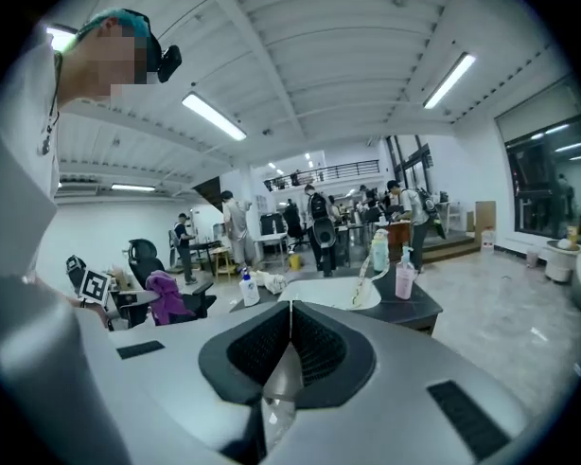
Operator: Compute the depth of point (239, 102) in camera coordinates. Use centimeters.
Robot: 157 centimeters
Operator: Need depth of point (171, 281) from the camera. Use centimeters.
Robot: 28 centimeters
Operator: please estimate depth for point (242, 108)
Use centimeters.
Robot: 170 centimeters
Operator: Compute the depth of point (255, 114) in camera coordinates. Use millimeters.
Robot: 1897 millimeters
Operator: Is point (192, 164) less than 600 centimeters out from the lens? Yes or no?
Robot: yes
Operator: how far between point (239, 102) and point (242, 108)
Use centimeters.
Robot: 13 centimeters
